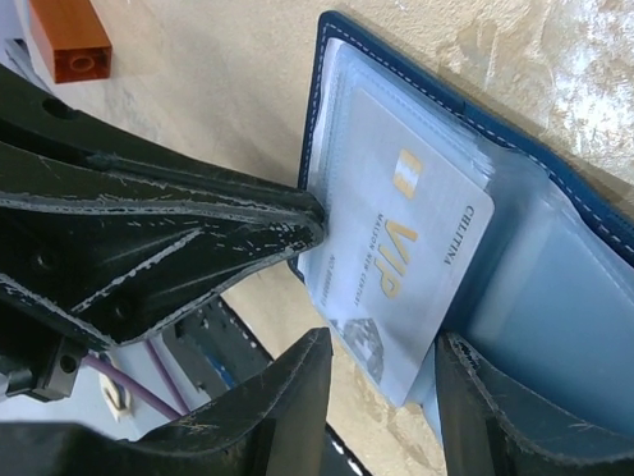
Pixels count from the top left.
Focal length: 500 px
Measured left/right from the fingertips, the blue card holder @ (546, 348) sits 3.9 cm to the right.
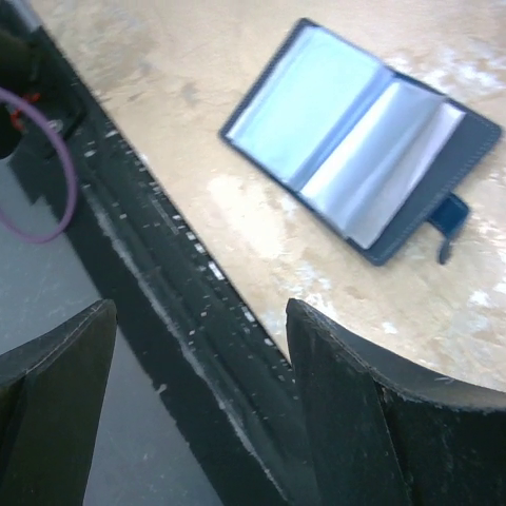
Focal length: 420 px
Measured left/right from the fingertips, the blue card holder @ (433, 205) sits 13.8 cm to the right.
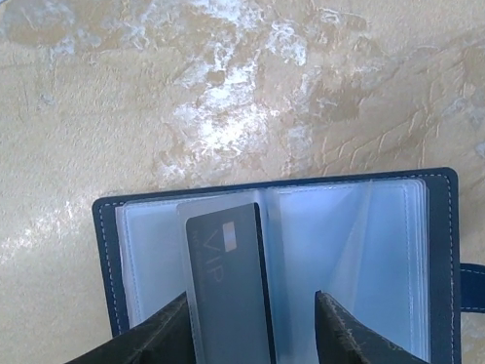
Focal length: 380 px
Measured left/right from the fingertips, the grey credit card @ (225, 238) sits 1.2 cm to the left.
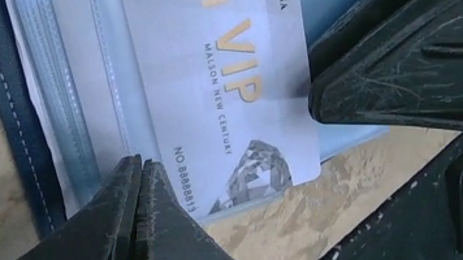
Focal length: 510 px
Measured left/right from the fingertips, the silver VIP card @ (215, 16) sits 2.2 cm to the right.
